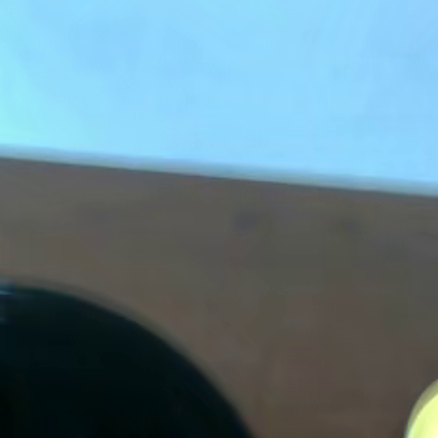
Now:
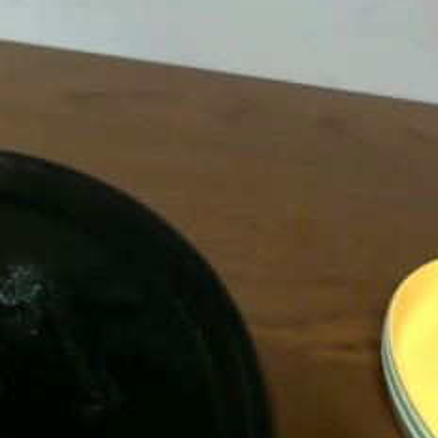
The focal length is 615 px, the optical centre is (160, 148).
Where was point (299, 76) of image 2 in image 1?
[307, 176]
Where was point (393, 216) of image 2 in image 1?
[408, 324]
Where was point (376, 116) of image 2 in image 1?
[386, 213]
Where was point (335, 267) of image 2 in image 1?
[352, 386]
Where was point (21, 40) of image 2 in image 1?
[39, 156]
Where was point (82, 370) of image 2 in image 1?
out of view
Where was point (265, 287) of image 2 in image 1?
[284, 414]
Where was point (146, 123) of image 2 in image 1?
[161, 238]
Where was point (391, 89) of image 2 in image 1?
[399, 184]
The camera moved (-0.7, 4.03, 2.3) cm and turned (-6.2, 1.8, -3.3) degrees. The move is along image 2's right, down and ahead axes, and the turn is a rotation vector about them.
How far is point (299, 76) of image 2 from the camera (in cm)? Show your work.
Same point in image 1: (307, 176)
Lens distortion: small
With the camera's turn undone = (307, 176) rotated by (6.2, -1.8, 3.3) degrees = (287, 117)
Disparity in y = 117 - 76 = 41 px
Pixels from centre = 117 - 148 = -31 px
Depth = (focal length * move down - pixels from centre * move ahead) / disparity = (615 * 4.03 - (-31) * 2.3) / 41 = (2478.45 - (-71.3)) / 41 = 2549.75 / 41 = 62.2 cm
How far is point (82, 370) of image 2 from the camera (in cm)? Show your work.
Same point in image 1: out of view, so can't triangulate
Depth ≈ 28.8 cm
